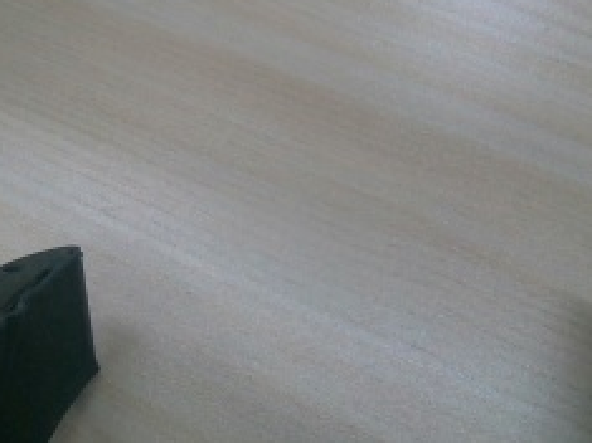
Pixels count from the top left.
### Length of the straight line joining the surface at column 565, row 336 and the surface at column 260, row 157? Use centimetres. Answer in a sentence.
A string stretched from the surface at column 565, row 336 to the surface at column 260, row 157 would measure 8.6 cm.

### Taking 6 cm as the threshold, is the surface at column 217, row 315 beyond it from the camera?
Yep.

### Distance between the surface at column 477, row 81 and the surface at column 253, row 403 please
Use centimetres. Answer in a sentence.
The straight-line distance between the surface at column 477, row 81 and the surface at column 253, row 403 is 10.8 cm.

